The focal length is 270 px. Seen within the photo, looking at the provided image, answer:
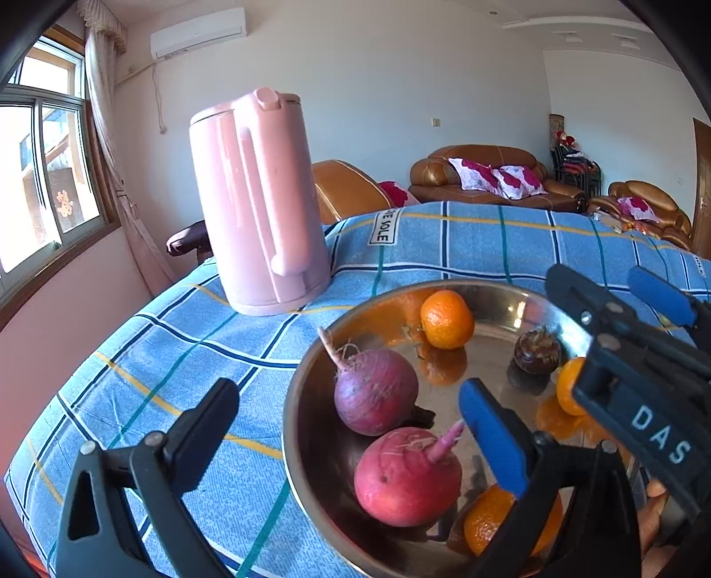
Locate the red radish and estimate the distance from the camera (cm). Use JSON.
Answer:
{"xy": [406, 475], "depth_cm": 8.8}

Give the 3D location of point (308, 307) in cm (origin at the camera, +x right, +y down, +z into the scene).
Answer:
(-4.3, 0.4, 29.4)

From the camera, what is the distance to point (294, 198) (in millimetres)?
184

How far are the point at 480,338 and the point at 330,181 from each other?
1.138 metres

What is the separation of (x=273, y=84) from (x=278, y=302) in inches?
90.39

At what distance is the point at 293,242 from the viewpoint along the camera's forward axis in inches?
7.86

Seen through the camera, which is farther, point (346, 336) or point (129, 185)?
point (129, 185)

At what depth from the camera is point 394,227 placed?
328 millimetres

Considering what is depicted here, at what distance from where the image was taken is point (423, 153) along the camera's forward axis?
7.635 feet

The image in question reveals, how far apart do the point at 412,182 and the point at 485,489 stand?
2.677m

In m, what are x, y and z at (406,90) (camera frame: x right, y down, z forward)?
(0.564, -2.040, 1.969)

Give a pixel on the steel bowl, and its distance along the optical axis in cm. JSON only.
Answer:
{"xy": [306, 480], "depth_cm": 10.5}

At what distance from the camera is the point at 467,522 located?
0.088 m

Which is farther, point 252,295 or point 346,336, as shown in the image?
point 252,295

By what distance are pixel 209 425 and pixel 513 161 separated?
337.9 centimetres

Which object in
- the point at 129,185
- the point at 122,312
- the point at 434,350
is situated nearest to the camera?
the point at 434,350

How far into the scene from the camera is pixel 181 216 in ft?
6.101

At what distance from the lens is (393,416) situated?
139 millimetres

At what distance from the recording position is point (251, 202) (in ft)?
0.725
